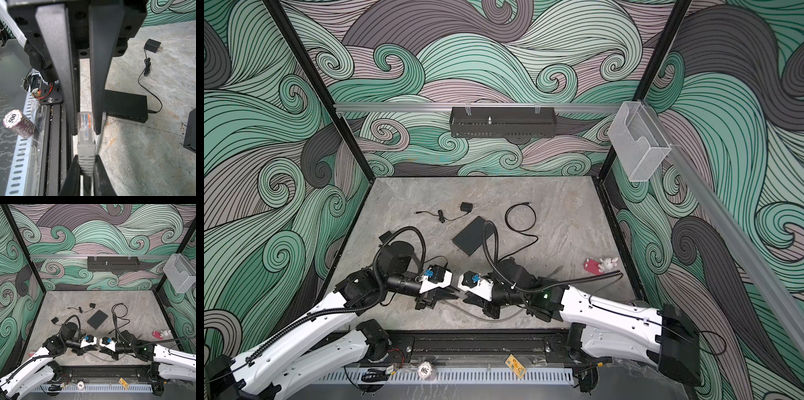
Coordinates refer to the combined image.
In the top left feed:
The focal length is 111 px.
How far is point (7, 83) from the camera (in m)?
0.39
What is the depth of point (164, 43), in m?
0.47
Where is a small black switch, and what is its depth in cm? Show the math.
Position in the image: (125, 104)
Edges: (124, 118), (128, 93)
Span in the image = sqrt((128 - 124)^2 + (118 - 93)^2) = 25 px
Real span ≈ 6.9 cm
Depth = focal length * real span / span in the image = 111 * 6.9 / 25 = 30.6 cm
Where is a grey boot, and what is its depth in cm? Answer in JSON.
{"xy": [86, 154], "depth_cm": 7.7}
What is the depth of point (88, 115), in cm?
8.0
